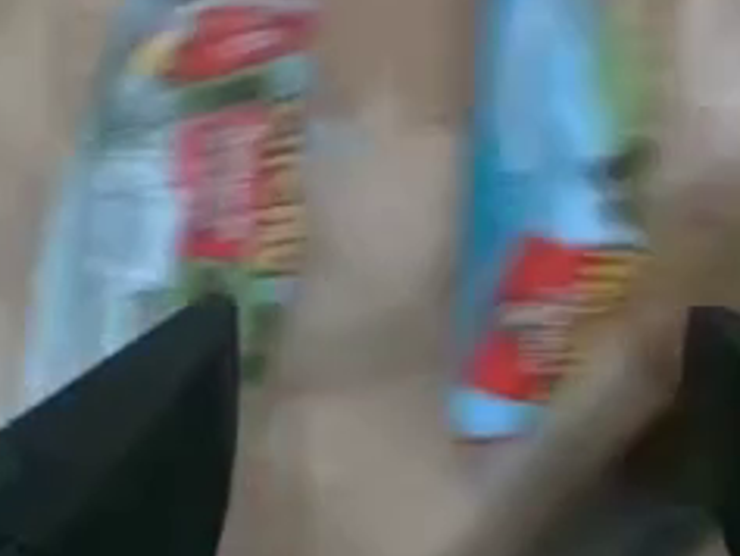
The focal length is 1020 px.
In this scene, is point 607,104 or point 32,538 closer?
point 32,538

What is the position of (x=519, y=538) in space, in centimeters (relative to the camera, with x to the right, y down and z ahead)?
(3.4, 5.7, 23.3)

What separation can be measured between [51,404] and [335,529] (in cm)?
16.4

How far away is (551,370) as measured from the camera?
0.647 feet

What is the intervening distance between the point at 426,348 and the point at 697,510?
0.07 m

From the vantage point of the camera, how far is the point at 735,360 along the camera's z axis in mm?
89

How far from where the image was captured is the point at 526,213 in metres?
0.19

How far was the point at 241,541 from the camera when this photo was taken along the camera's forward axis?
0.764 ft

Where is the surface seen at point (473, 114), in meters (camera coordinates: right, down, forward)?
(0.020, -0.032, 0.194)

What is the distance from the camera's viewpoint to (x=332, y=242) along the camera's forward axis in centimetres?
20.6

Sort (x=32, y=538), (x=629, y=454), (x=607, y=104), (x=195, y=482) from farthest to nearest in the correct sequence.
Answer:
1. (x=629, y=454)
2. (x=607, y=104)
3. (x=195, y=482)
4. (x=32, y=538)

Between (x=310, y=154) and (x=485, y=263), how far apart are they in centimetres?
4.0

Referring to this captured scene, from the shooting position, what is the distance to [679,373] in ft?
0.71

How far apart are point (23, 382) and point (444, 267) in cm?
9.2

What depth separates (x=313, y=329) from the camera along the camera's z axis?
0.21 meters

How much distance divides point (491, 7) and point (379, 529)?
0.12 m

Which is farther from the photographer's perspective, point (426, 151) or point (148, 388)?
point (426, 151)

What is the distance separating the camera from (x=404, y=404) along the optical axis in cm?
22.1

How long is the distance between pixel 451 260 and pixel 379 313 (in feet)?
0.06

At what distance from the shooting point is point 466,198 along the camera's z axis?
0.649ft

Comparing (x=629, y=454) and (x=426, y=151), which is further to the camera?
(x=629, y=454)

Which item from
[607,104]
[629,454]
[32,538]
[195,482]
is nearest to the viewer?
[32,538]

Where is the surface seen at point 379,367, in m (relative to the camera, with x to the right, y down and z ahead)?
(0.002, 0.018, 0.218)
